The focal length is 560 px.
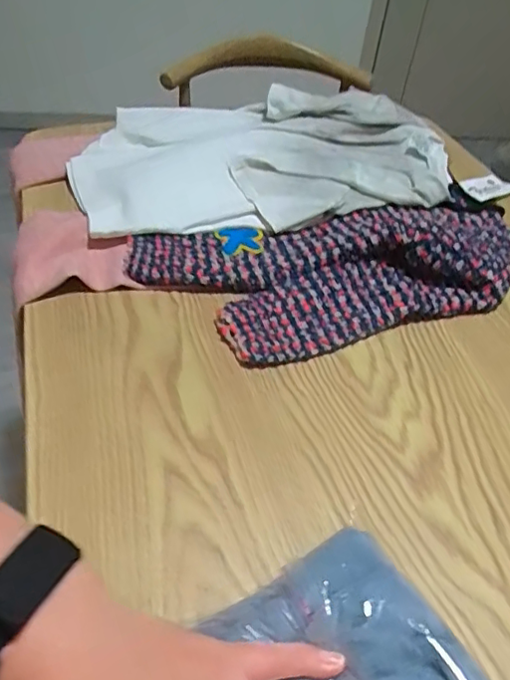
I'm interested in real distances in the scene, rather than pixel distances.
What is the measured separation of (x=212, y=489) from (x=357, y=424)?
0.405 feet

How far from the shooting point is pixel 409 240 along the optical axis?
1.739 ft

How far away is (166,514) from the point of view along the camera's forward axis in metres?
0.37

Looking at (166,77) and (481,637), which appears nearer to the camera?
(481,637)

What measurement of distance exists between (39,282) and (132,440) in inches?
7.62

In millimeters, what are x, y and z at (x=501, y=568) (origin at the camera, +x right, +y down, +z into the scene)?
(152, 142, 349)

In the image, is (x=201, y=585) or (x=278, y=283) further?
(x=278, y=283)

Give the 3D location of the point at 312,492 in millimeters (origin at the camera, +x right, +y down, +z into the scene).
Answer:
(39, 103, 382)

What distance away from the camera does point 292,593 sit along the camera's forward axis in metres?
0.29

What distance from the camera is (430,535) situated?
14.41 inches

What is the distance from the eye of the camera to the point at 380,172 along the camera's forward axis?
63.1cm

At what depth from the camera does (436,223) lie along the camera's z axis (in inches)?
21.18

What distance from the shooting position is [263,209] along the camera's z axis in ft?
1.96

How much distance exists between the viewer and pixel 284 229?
0.58 m

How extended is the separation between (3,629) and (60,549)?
3.9cm

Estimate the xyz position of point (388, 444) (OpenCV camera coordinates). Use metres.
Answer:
(0.099, 0.078, 0.418)

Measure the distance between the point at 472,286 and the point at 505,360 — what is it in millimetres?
85

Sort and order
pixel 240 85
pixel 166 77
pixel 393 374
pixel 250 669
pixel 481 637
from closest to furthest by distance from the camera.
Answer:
pixel 250 669 → pixel 481 637 → pixel 393 374 → pixel 166 77 → pixel 240 85

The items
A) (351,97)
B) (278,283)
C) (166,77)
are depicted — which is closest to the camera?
(278,283)

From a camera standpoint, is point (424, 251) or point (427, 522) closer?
point (427, 522)

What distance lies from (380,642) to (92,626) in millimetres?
136

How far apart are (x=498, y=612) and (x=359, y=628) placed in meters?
0.11

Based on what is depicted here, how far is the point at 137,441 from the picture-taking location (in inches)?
15.87
